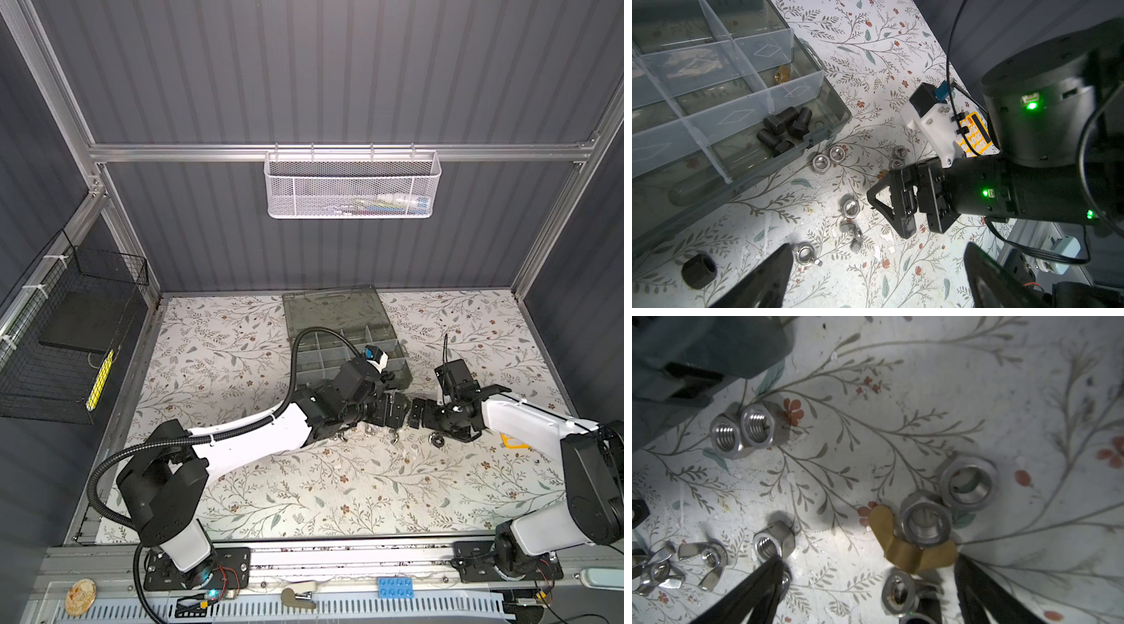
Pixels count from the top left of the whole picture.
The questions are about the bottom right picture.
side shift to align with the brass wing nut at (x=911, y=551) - 0.023 m right.
